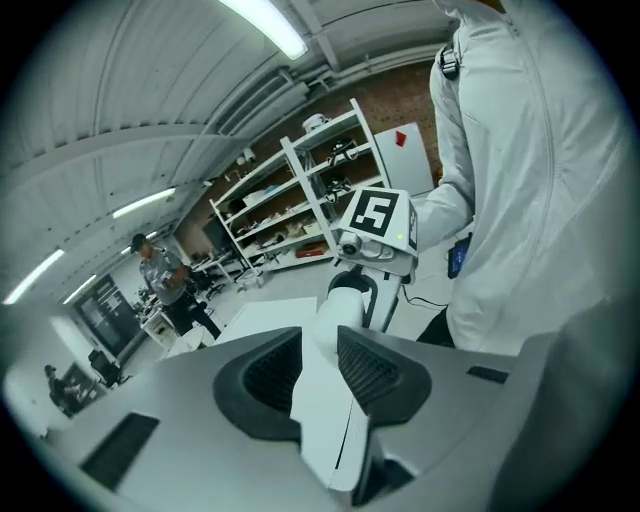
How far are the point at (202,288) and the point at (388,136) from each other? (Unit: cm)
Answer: 617.9 cm
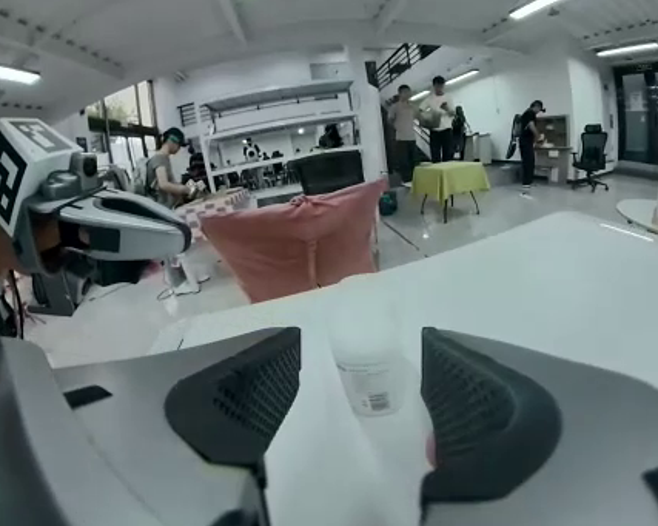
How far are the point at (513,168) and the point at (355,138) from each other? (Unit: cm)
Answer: 346.6 cm
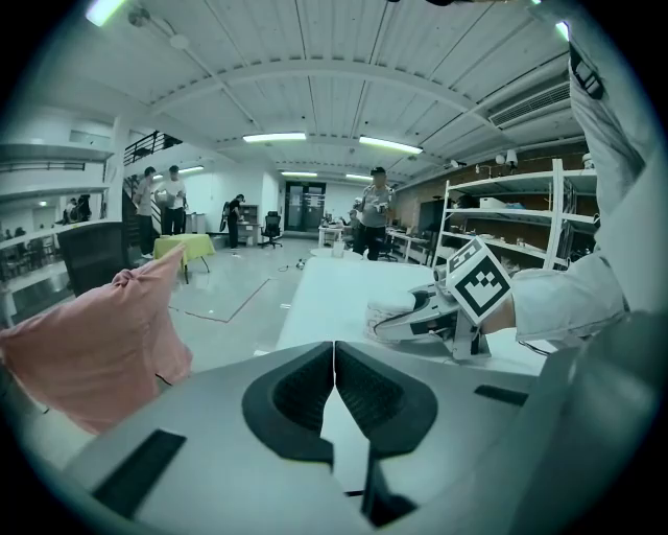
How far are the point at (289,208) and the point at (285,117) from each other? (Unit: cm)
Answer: 301.3 cm
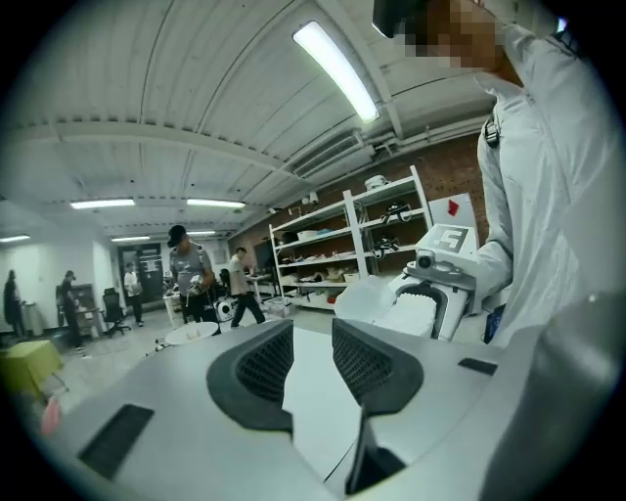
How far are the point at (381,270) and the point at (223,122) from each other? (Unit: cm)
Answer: 356.3 cm
